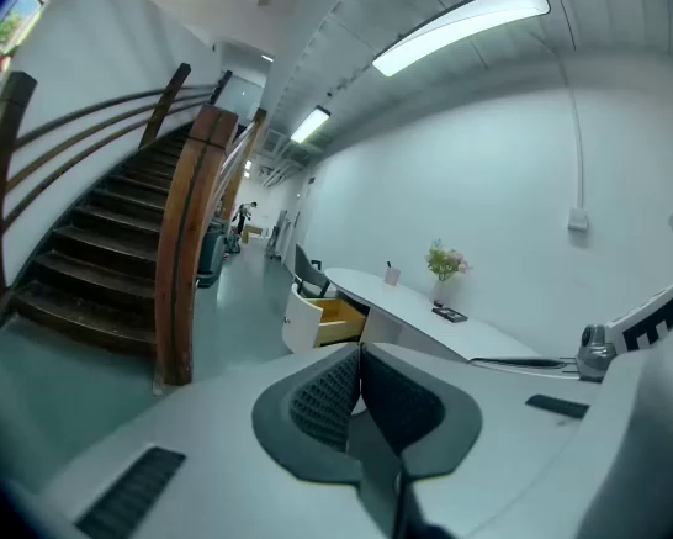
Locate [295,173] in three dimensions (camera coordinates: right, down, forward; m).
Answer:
(-1.112, -2.458, 4.430)

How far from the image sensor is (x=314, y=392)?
76 millimetres

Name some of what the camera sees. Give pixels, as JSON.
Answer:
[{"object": "drawer", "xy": [326, 321]}]

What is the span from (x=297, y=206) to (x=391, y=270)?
3.33m

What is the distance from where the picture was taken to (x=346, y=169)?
2.31 metres

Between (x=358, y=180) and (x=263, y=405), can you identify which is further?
(x=358, y=180)

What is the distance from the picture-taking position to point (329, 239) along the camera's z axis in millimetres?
2335

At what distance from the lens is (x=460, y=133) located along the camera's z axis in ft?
3.15

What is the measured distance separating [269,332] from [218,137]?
145.6 centimetres

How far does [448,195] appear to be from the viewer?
103.1 centimetres

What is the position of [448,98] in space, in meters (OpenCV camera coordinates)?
(0.936, -1.485, 1.050)

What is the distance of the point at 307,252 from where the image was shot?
9.514 ft

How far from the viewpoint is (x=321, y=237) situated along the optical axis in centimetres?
257.1

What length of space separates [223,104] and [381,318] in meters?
4.89

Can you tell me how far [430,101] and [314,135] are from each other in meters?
2.42

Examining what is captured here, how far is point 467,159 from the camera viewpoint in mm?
913

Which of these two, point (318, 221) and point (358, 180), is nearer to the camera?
point (358, 180)

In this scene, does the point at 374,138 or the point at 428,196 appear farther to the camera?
the point at 374,138
